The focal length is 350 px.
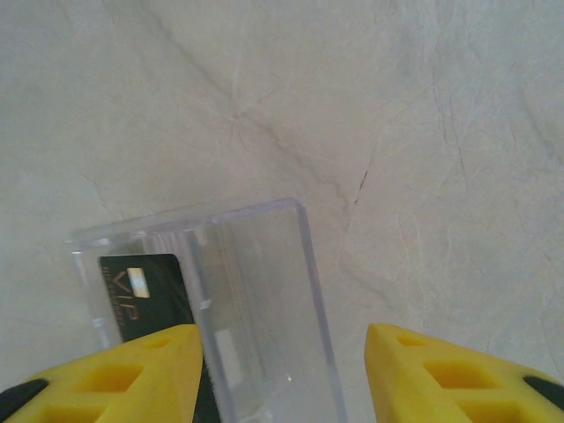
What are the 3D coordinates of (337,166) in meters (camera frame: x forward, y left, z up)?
(0.167, -0.029, 0.022)

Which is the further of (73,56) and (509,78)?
(509,78)

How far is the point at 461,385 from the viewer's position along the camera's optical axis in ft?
0.23

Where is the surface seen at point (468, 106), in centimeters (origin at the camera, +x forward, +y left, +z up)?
(18.2, -10.1, 5.6)

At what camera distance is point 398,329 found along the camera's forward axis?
0.09 metres

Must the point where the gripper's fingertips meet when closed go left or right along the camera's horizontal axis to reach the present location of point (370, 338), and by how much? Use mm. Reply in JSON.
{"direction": "right", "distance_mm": 22}

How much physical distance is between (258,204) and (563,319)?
0.20 m

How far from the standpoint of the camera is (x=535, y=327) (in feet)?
0.66

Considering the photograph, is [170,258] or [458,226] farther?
[458,226]

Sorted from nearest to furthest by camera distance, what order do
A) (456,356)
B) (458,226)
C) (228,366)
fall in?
(456,356) → (228,366) → (458,226)

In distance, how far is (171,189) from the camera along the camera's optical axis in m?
0.15

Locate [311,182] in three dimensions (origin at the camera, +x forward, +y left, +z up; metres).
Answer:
(0.164, -0.016, 0.014)

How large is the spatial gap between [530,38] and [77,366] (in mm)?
249

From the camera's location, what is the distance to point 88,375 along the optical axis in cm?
6.7

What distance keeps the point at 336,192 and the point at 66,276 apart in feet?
0.41

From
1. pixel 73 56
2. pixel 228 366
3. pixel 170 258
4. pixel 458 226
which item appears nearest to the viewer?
pixel 170 258

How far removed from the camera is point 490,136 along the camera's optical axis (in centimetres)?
18.6

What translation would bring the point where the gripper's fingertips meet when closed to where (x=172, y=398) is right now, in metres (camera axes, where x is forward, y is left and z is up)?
(-0.022, 0.023, -0.003)

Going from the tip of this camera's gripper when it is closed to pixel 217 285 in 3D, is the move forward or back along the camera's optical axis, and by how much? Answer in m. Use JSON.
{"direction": "forward", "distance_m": 0.064}

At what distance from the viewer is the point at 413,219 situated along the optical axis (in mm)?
179

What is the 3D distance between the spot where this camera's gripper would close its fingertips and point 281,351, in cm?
8.0

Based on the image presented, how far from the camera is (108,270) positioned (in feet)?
0.43

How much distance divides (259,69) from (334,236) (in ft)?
0.28

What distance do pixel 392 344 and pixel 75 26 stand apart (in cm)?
16.0

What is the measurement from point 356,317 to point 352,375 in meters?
0.03

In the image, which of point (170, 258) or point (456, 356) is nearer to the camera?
point (456, 356)

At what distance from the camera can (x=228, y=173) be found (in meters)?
0.15
